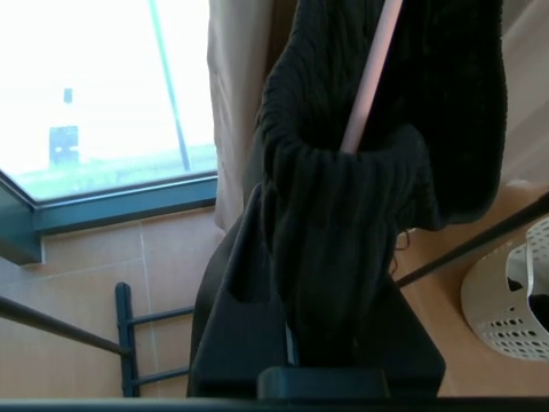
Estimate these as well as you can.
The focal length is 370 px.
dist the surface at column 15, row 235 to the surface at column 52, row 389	43.7 centimetres
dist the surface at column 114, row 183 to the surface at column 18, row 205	27.6 centimetres
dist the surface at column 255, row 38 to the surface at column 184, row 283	87.5 centimetres
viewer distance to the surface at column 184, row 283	115.7 centimetres
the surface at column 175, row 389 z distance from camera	103.0 centimetres
